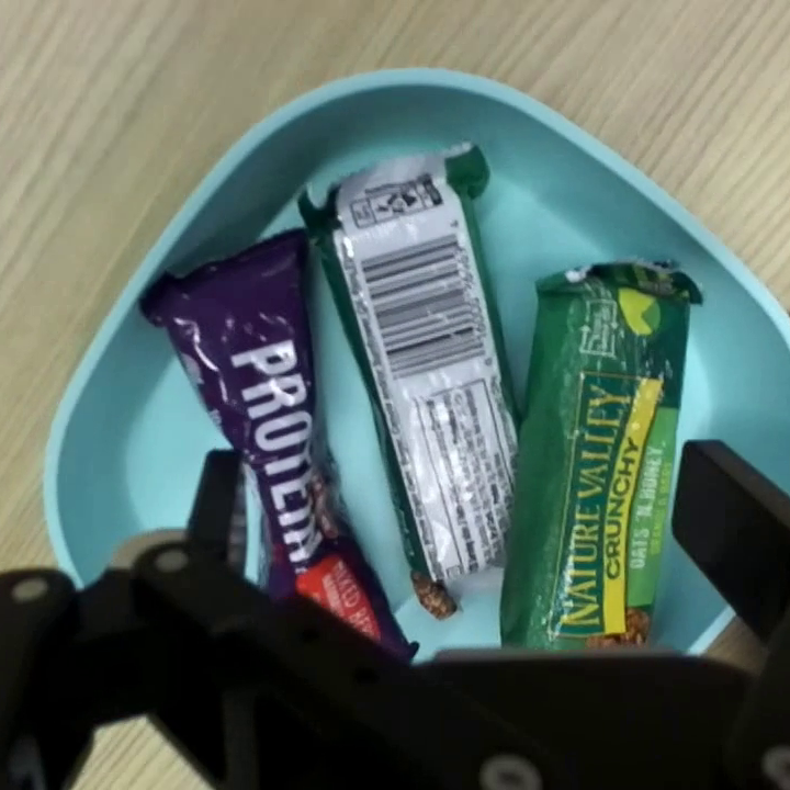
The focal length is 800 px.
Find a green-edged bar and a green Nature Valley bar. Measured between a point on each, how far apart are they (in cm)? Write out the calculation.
Green-edged bar: pixel (424, 317), depth ~ 20.3 cm
Green Nature Valley bar: pixel (584, 472), depth ~ 19.8 cm
Difference in the image plane ~ 5.5 cm
Depth difference = 20.3 - 19.8 = 0.5 cm
Straight-line distance = sqrt(difference in the image plane**2 + depth difference**2) = sqrt(5.5**2 + 0.5**2) = 5.5 cm
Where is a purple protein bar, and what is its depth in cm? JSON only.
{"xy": [248, 328], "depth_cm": 20.3}
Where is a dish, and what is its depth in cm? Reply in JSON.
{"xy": [424, 80], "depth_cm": 18.8}
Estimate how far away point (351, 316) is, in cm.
20.7
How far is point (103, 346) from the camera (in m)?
0.204
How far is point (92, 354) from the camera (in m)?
0.205
